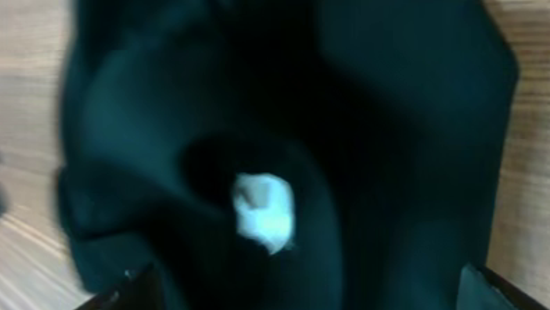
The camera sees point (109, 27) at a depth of 6 inches.
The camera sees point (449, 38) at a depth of 5 inches.
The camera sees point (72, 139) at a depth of 7 inches.
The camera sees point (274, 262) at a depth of 7 inches.
